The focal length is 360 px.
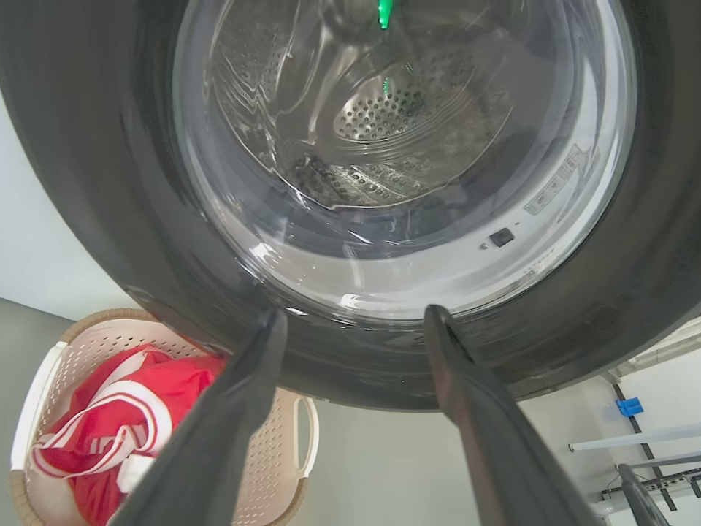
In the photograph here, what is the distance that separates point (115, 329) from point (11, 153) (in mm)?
193

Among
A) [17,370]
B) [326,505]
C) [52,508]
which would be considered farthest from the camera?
[326,505]

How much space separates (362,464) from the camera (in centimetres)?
61.3

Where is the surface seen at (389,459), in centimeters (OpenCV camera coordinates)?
(7.3, 36.3, 65.9)

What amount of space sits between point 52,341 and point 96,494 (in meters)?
0.184

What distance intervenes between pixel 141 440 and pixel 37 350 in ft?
0.612

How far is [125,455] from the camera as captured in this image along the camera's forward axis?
1.083 feet

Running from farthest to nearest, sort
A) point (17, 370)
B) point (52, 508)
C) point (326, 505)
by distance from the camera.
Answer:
point (326, 505)
point (17, 370)
point (52, 508)

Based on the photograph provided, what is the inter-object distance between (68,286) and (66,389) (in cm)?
10.5

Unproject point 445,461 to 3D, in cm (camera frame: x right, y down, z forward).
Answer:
(20.4, 42.6, 75.9)

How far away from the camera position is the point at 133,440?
0.330 m

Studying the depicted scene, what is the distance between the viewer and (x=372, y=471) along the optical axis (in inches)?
24.39

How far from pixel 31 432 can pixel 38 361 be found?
0.157 m

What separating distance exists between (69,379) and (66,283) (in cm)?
9.8

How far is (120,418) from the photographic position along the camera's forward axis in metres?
0.339

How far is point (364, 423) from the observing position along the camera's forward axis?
663mm

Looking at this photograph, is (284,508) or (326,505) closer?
(284,508)

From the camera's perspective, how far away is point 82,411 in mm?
343

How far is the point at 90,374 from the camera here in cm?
38.2

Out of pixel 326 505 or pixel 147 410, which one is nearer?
pixel 147 410

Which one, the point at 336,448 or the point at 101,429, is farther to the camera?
the point at 336,448

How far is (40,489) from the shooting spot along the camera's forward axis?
0.978ft

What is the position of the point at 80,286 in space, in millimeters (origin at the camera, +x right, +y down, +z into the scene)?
(-283, 25, 379)
